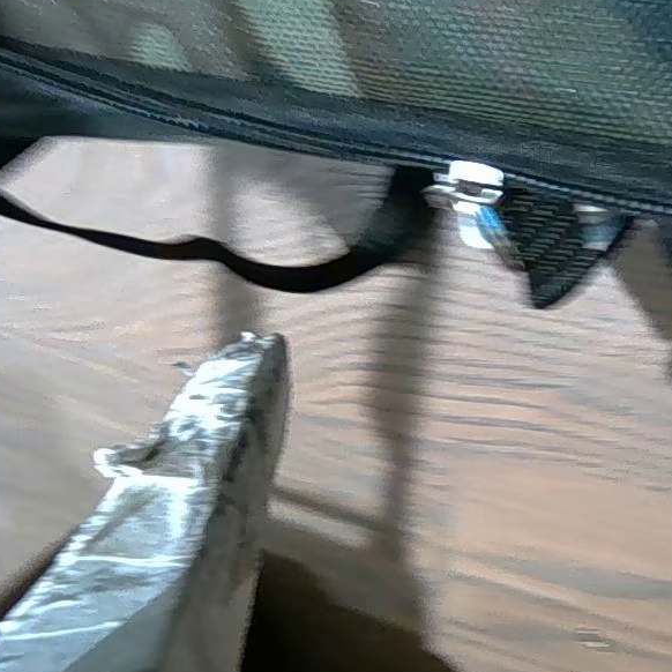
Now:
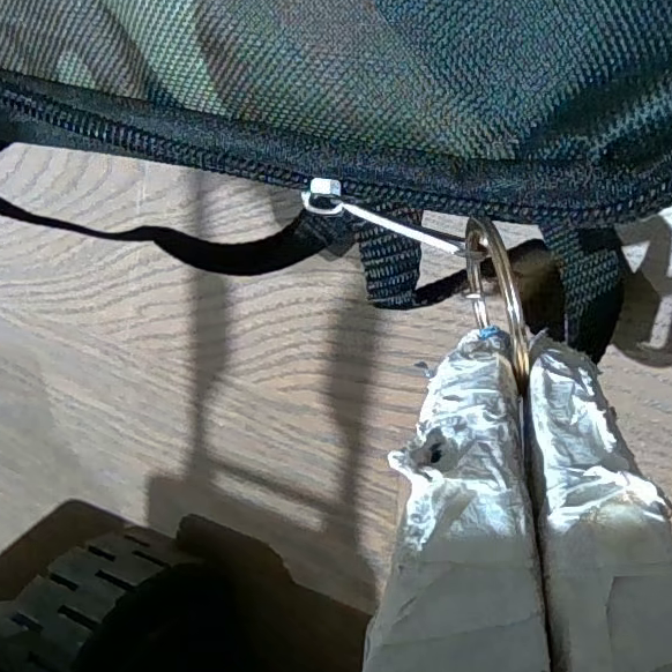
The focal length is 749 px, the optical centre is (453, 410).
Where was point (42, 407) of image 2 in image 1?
[51, 430]
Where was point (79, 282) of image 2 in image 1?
[90, 297]
